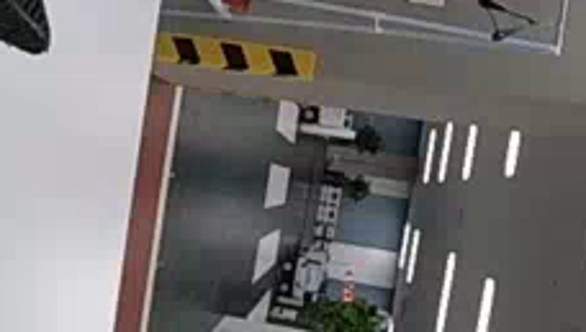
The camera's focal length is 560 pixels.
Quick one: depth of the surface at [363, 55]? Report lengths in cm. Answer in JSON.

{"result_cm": 204}

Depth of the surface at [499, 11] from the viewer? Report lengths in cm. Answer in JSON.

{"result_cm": 197}

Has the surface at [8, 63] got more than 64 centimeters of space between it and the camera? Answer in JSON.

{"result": false}

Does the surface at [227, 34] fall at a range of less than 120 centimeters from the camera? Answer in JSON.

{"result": false}

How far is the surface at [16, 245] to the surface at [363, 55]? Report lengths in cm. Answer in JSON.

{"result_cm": 180}

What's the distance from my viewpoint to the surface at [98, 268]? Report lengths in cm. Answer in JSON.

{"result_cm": 47}

